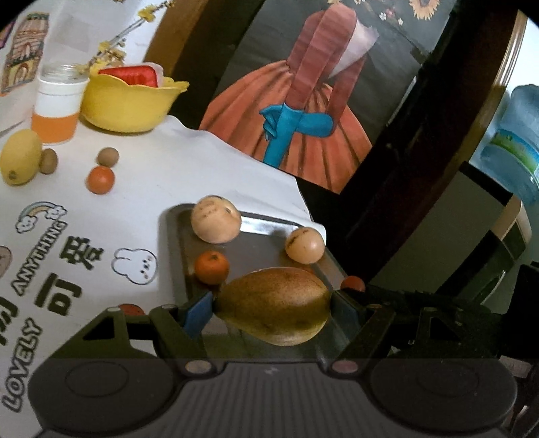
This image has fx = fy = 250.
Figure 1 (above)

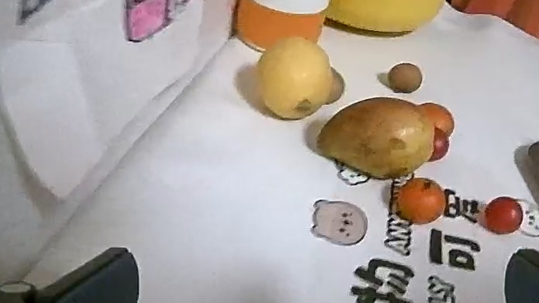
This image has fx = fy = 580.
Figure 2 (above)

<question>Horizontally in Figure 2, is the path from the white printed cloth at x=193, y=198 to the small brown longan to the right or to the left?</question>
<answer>right</answer>
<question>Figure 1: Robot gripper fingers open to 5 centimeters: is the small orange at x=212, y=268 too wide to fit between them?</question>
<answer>nope</answer>
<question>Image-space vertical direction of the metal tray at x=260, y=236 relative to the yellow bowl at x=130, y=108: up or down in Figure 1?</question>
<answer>down</answer>
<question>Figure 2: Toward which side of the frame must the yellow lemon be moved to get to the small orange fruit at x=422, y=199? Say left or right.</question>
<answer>right</answer>
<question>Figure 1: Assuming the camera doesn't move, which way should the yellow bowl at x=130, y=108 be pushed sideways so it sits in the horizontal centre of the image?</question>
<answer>right</answer>
